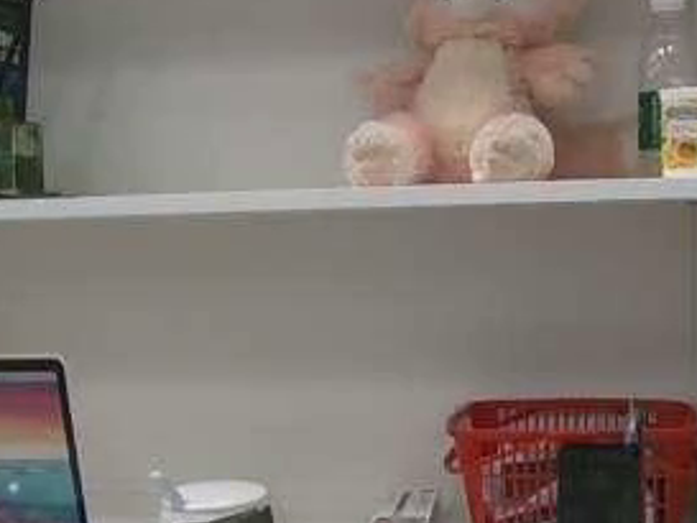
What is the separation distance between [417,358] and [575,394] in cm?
17.2

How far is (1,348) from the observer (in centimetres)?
108.5

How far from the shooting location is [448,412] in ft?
3.10

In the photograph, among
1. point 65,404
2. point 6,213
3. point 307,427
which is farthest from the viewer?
point 307,427

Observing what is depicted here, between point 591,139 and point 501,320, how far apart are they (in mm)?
212

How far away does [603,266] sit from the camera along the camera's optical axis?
89.7cm

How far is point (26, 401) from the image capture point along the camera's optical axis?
2.346ft

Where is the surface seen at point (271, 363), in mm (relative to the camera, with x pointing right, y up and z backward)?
(-80, -112, -998)

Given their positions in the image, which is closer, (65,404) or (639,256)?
(65,404)

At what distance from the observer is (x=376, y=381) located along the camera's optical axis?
96.7 cm

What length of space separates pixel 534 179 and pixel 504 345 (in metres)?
0.24

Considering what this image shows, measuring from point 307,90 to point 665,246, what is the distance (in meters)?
0.42

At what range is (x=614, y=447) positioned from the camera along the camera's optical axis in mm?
729

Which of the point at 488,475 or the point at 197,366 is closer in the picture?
the point at 488,475

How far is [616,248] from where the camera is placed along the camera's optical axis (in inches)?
35.13

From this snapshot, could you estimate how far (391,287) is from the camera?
95.8 cm

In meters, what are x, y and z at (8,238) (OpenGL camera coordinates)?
(-0.383, 0.027, -1.075)

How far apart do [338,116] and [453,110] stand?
0.19 metres

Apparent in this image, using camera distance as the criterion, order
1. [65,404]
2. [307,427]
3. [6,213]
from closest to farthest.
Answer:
1. [65,404]
2. [6,213]
3. [307,427]

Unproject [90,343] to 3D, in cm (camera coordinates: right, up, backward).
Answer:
(-28.8, -9.3, -105.6)

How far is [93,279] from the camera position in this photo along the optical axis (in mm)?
1051

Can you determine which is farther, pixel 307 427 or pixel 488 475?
pixel 307 427

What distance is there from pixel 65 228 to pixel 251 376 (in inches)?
10.81
